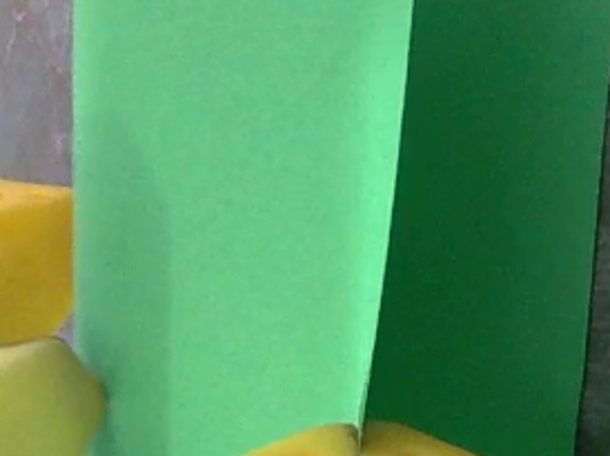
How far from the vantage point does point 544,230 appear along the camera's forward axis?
0.100m

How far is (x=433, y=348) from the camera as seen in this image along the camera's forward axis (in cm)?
11.1

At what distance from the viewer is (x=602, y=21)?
92 mm

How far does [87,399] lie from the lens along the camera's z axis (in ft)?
0.442

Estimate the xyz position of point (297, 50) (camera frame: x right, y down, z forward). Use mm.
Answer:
(-1, -23, 110)

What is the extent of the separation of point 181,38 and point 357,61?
30 millimetres

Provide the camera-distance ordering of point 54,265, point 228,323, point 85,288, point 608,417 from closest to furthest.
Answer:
point 608,417
point 228,323
point 85,288
point 54,265

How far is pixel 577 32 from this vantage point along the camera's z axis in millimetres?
94

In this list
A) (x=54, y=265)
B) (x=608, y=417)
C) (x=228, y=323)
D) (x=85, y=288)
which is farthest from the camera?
(x=54, y=265)

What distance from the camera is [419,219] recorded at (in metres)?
0.112

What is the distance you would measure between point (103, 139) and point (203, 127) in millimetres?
23

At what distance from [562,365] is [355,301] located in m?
0.025

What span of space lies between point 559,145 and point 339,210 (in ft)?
0.092

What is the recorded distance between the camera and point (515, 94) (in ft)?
0.330

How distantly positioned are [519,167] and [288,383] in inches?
1.59

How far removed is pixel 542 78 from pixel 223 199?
1.81 inches

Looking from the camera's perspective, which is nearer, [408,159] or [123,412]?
[408,159]

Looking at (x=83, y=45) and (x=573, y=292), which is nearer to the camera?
(x=573, y=292)

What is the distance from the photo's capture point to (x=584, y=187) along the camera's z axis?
0.315 ft

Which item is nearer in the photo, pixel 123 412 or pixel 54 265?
pixel 123 412

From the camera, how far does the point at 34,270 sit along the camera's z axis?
0.199 m

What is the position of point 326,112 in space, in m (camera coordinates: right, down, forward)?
(0.003, -0.015, 0.108)

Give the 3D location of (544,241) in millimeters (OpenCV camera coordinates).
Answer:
(28, 2, 100)
